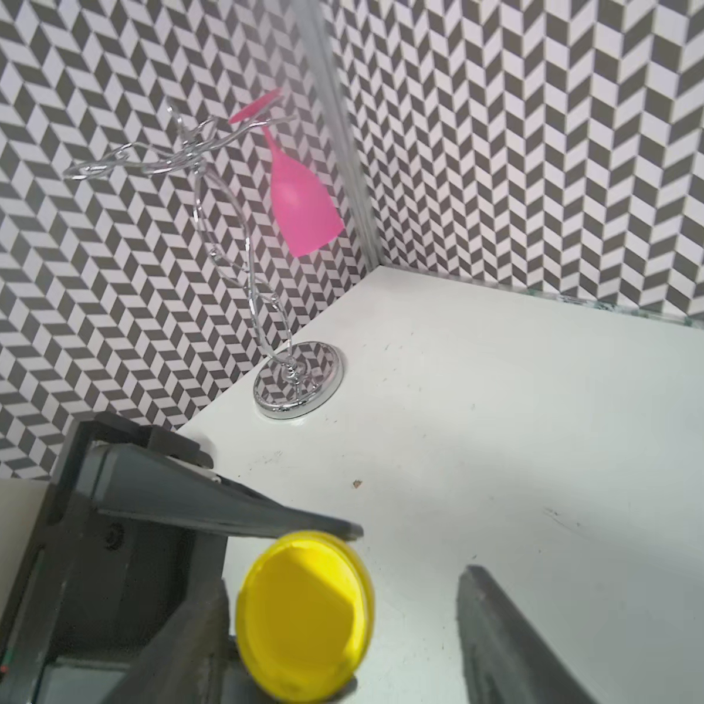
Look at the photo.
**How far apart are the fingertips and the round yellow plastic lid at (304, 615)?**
Around 0.9 cm.

